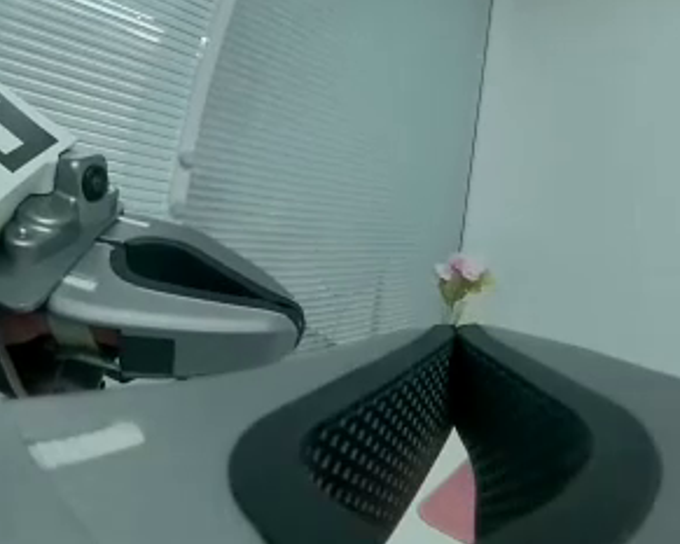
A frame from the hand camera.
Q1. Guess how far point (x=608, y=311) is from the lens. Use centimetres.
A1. 113

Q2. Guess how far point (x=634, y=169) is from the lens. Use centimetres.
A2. 99

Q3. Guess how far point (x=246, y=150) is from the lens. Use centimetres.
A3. 82

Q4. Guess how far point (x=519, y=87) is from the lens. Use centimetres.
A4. 132

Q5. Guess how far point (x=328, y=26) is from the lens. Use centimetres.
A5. 82

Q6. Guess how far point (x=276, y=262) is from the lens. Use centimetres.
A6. 94

